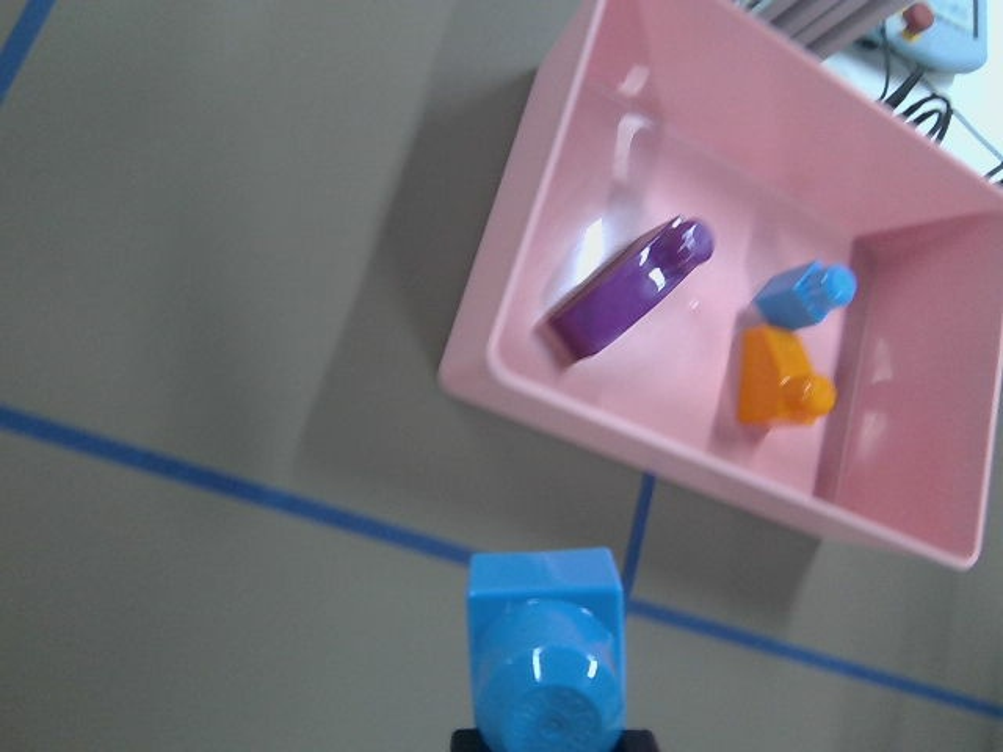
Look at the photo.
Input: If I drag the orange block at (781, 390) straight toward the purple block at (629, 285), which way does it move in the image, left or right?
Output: left
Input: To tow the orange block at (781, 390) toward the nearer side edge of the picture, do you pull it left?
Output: no
